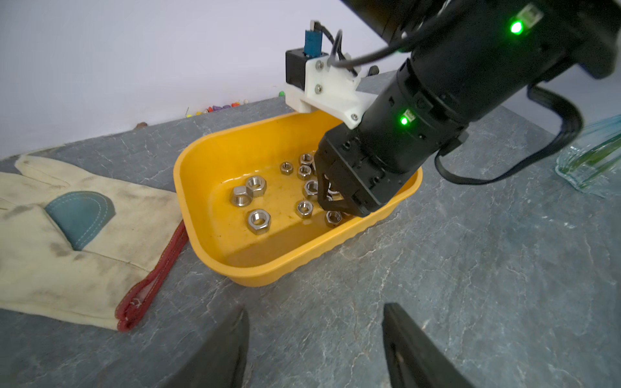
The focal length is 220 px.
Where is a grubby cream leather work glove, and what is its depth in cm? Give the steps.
Position in the image: (93, 236)
Opposite edges: (70, 321), (99, 176)
Apparent size = sqrt((99 - 70)^2 + (321 - 176)^2) = 148 px
Actual size ≈ 15.5 cm
Distance = focal length * actual size / apparent size = 220 * 15.5 / 148 = 23.0 cm
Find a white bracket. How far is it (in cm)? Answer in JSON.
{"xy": [335, 97], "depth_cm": 17.0}
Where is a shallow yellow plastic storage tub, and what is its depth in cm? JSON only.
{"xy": [249, 150], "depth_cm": 27.8}
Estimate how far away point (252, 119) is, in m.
0.379
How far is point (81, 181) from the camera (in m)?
0.256
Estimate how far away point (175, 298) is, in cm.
20.2
